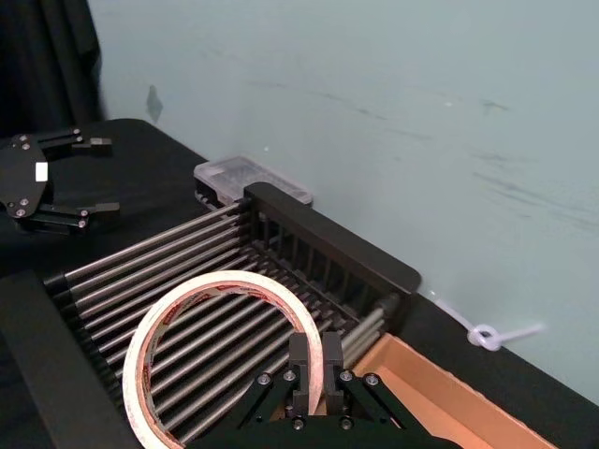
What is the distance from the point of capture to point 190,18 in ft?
1.773

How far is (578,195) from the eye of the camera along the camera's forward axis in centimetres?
27.3

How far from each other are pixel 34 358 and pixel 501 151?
36.5 cm

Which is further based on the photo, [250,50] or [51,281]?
[250,50]

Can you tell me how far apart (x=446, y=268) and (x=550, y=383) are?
0.446ft

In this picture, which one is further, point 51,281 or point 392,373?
point 392,373

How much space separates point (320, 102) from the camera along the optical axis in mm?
422

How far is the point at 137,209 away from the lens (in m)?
0.514

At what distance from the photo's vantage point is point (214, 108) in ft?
1.917

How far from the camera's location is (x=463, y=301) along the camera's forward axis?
0.381m

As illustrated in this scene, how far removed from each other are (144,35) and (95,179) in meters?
0.286

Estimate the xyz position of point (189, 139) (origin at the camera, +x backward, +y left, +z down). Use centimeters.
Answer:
(-68.2, 20.8, -16.7)

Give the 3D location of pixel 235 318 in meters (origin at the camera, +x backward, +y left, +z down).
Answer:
(-0.356, 0.064, 0.086)

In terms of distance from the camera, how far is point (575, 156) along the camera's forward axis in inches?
10.45

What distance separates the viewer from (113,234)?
1.524ft

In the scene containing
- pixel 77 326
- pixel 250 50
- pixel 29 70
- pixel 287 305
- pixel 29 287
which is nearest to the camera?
pixel 287 305

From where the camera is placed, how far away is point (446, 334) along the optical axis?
1.224 feet

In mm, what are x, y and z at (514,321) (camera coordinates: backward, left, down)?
(-347, -202, 87)

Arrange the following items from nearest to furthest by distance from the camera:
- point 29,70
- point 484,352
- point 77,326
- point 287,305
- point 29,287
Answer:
point 287,305, point 29,287, point 77,326, point 484,352, point 29,70

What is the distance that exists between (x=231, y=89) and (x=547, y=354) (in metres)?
0.499

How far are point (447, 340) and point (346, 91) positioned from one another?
10.94 inches

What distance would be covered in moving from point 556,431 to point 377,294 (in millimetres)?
181

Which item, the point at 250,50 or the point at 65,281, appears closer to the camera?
the point at 65,281
